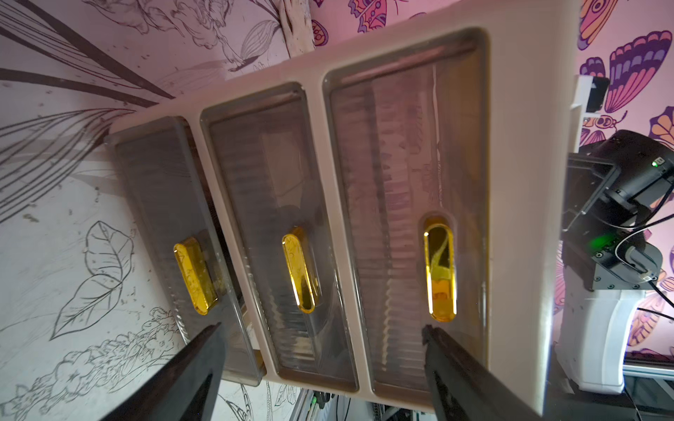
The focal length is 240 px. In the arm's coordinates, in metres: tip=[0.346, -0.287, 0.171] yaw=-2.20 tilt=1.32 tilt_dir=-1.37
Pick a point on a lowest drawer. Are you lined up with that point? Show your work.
Lowest drawer: pixel (174, 236)
Going straight down, the gripper lands at: (87, 323)
Error right in the picture ~ 0.015 m
Error up in the picture ~ 0.051 m
Picture right, in the arm's axes = (cos(yaw), sin(yaw)) = (cos(-2.20), sin(-2.20)) = (-0.589, -0.808)
Picture up, in the arm's axes = (-sin(yaw), cos(yaw)) = (0.808, -0.589)
Move = error right * picture right + error up * picture up = 0.015 * (-0.589, -0.808) + 0.051 * (0.808, -0.589) = (0.032, -0.042) m
Goal = tip + move = (0.346, -0.287) + (0.032, -0.042) = (0.378, -0.329) m
Distance to move = sqrt(0.032**2 + (-0.042)**2) = 0.053 m
Lined up (within 0.02 m)? 0.053 >= 0.02, so no
